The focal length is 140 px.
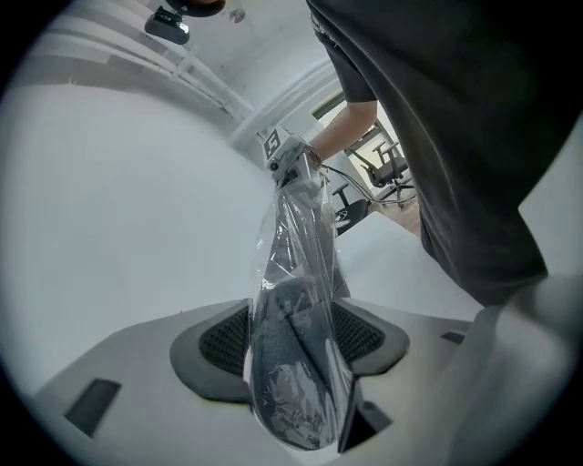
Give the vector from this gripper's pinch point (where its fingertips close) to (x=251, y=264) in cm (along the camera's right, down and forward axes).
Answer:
(-20.5, 10.2, 53.6)

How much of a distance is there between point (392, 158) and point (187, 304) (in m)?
2.090

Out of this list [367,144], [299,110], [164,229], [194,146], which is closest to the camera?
[164,229]

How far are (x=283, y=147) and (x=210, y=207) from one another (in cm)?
56.6

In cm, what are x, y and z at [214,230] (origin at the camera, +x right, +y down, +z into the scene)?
(-35.1, -0.9, 57.1)

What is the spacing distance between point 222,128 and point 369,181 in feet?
8.706

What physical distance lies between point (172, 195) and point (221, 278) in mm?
415

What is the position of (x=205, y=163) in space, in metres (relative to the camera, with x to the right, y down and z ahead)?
(-0.627, -0.503, 0.833)

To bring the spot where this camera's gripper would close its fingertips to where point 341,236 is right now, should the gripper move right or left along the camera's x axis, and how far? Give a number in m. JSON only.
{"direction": "right", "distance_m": 0.223}

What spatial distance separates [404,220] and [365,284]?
1.580 m

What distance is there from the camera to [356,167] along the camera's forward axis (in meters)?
2.103

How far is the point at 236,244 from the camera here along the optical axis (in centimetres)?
64.4

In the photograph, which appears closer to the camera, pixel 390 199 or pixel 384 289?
pixel 384 289

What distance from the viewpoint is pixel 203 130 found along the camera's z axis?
1167 millimetres

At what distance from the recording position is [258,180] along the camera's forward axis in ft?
5.259

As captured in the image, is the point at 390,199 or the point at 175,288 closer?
the point at 175,288

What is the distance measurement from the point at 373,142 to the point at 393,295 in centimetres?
279.3

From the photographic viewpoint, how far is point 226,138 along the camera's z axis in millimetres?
1671

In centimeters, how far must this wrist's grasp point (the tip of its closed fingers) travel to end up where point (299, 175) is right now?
19.9

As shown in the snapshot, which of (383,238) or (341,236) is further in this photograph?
(341,236)

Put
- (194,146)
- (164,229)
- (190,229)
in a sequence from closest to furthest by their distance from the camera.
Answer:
(164,229) → (190,229) → (194,146)

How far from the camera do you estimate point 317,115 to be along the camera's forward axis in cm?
192.0

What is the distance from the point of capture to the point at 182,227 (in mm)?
438

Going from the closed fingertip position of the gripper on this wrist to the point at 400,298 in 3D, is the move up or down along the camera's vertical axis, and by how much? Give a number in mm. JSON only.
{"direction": "down", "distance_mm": 89}

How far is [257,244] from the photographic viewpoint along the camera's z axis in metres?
0.789

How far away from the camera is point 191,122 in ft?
3.379

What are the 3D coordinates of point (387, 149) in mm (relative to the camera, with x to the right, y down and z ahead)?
(1110, -969, 1262)
